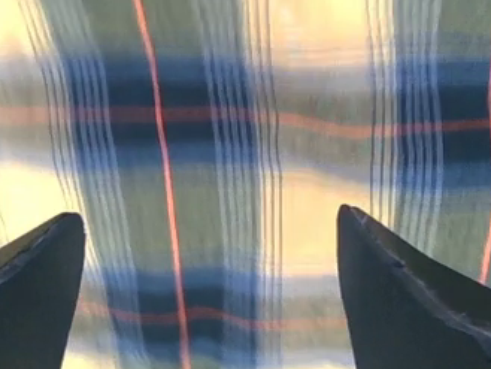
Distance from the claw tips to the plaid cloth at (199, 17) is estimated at 10.7 cm.
